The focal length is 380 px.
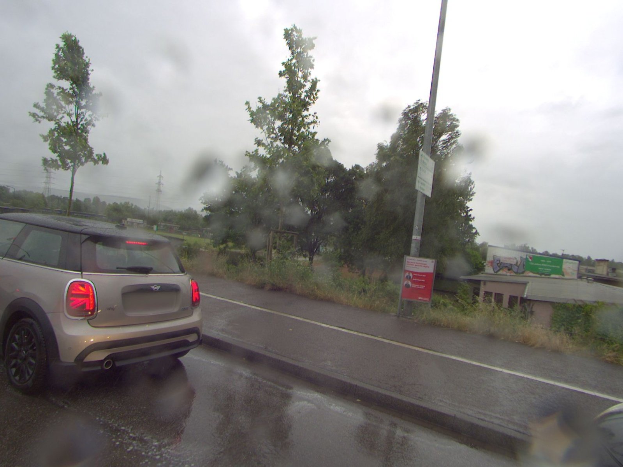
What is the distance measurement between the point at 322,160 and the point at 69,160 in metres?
12.7

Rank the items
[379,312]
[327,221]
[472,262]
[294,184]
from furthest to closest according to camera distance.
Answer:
[472,262]
[327,221]
[294,184]
[379,312]

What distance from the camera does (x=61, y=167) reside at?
16.6m

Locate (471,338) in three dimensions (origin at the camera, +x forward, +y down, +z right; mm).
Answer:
(6972, 1834, 2883)

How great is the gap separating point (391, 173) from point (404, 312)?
25.3 metres

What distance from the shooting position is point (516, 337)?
725 centimetres

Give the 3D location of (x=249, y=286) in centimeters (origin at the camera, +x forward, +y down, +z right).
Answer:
(958, 128, -157)

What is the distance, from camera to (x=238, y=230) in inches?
1656

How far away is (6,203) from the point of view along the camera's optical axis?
19.6 m

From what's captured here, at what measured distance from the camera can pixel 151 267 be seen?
3819 mm

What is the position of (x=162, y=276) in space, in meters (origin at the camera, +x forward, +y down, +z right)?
(3.75, 0.40, -1.47)

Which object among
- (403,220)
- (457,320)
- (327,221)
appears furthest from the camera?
(327,221)

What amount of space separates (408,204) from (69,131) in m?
28.6

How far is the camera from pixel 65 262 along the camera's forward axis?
3132mm

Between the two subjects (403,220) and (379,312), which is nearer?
(379,312)

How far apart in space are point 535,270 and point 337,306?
164 feet

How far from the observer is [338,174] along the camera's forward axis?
43.1 metres

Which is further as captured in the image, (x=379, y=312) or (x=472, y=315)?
(x=379, y=312)

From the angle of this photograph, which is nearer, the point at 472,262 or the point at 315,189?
the point at 315,189

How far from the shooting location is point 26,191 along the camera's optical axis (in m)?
20.1

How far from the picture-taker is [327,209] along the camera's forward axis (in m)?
48.5

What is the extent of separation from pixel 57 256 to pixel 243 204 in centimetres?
4032

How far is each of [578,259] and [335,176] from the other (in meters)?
31.4
